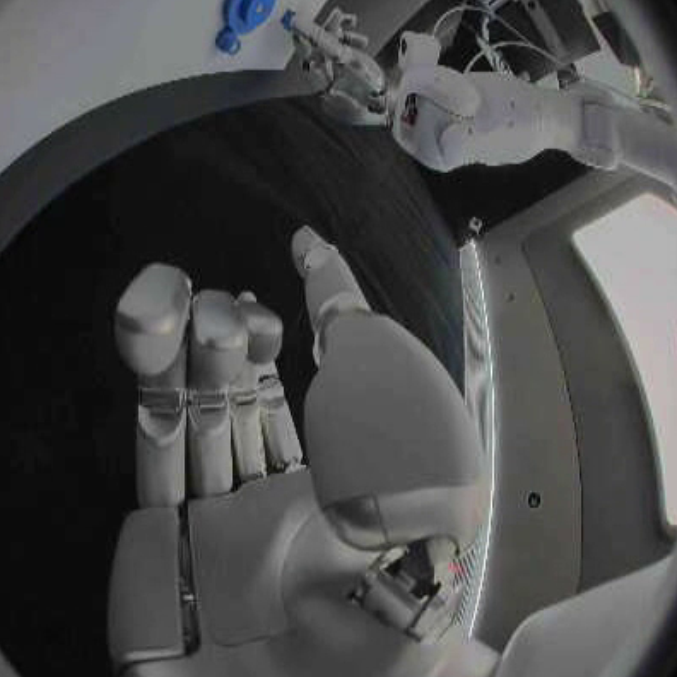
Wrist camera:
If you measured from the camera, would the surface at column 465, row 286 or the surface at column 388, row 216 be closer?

The surface at column 388, row 216

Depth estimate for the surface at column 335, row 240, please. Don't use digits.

Ninety-six centimetres

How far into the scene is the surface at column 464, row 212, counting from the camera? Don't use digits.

Two hundred forty-seven centimetres

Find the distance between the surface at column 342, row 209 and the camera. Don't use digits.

One hundred five centimetres

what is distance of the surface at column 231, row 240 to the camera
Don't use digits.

Sixty-one centimetres

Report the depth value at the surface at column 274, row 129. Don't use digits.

Eighty-four centimetres

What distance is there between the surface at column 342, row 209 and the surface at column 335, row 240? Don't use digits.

Nineteen centimetres

